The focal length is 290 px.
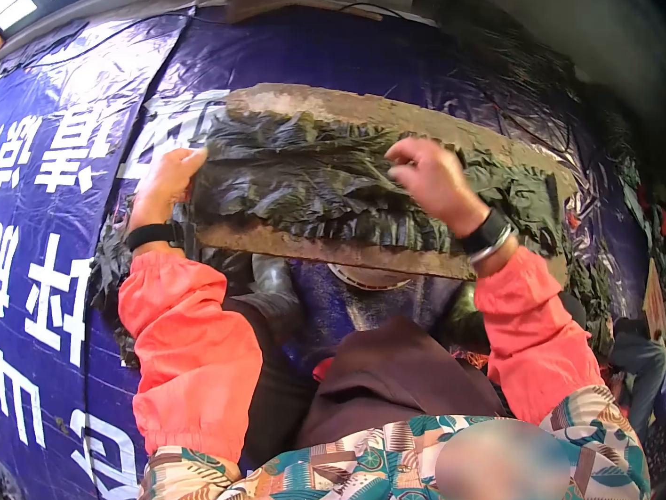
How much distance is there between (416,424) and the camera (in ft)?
0.78

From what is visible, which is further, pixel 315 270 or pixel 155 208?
pixel 315 270

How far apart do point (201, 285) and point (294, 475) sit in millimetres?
207

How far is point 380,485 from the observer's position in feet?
0.55

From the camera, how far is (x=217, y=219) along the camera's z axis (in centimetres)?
38.2

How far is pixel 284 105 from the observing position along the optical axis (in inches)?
17.09

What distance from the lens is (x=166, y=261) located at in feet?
0.86

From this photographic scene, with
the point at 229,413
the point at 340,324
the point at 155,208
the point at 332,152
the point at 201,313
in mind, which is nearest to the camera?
the point at 229,413

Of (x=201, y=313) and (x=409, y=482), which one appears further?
(x=201, y=313)

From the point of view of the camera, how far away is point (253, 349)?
12.07 inches

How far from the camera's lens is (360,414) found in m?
0.29

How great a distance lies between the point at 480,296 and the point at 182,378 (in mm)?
334

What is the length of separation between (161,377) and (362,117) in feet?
1.51

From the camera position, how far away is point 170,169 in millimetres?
310

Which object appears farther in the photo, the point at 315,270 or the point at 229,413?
the point at 315,270

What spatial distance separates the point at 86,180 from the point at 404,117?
1.07m

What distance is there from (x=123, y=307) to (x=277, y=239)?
21.9cm

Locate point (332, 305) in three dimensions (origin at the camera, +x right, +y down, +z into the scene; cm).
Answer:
(-0.1, 14.7, 76.5)

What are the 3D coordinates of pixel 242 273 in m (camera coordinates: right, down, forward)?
(-0.240, 0.063, 0.741)

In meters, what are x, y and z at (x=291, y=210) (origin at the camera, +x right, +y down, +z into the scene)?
(-0.058, -0.055, 0.396)

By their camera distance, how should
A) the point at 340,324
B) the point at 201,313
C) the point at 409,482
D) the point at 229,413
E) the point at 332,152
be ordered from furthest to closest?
the point at 340,324 > the point at 332,152 > the point at 201,313 > the point at 229,413 > the point at 409,482

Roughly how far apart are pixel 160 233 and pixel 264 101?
11.23 inches

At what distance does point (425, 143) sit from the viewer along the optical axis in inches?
13.05
